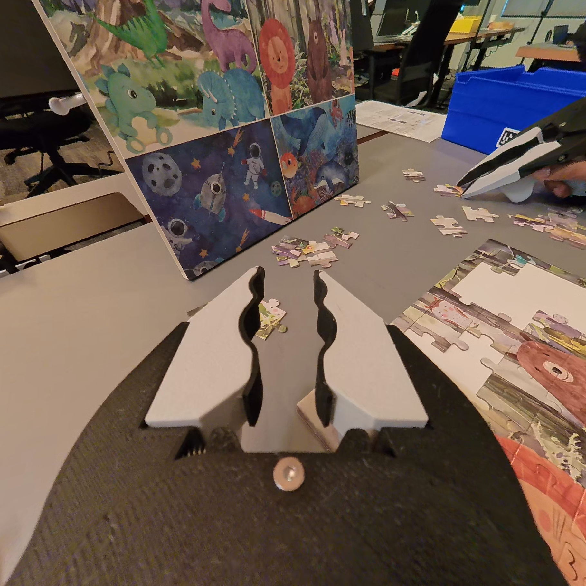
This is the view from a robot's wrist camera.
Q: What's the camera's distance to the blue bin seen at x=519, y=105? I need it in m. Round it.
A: Looks like 0.42 meters.
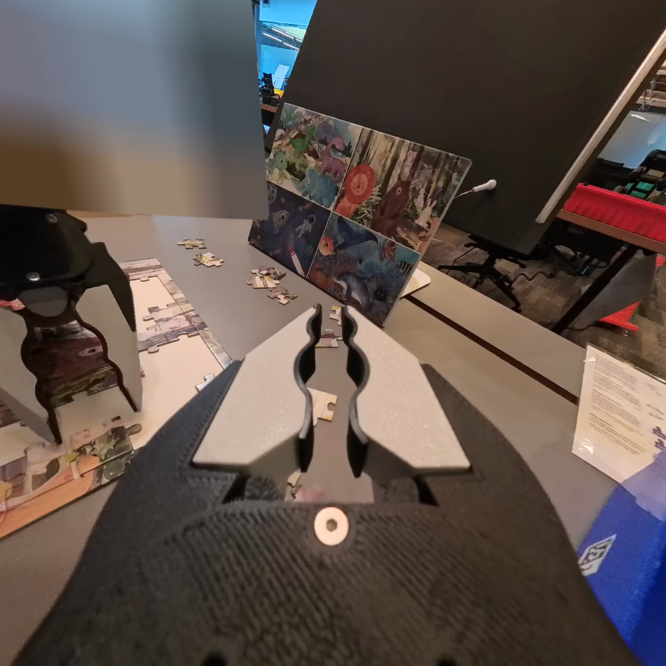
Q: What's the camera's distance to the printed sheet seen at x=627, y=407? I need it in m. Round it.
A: Looks like 0.38 meters.
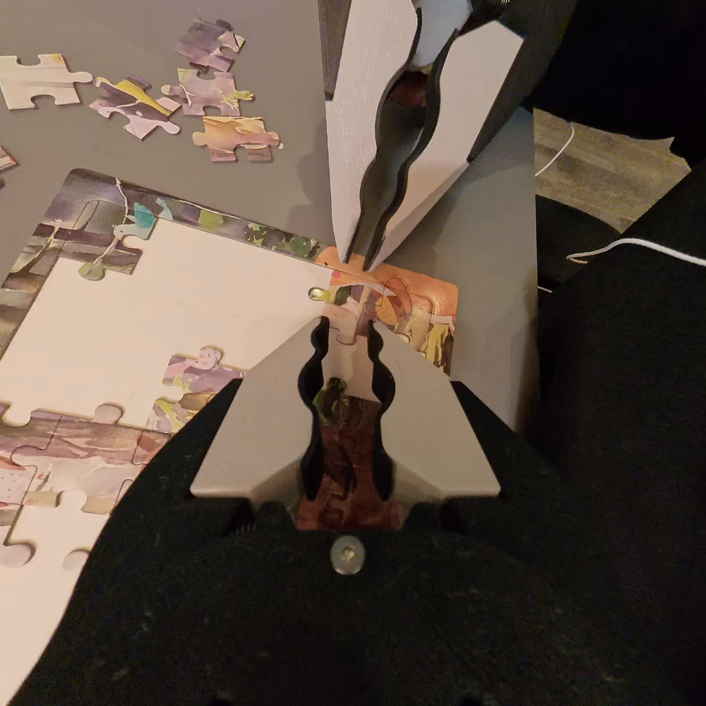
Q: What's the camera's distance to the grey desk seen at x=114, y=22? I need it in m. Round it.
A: Looks like 0.18 meters.
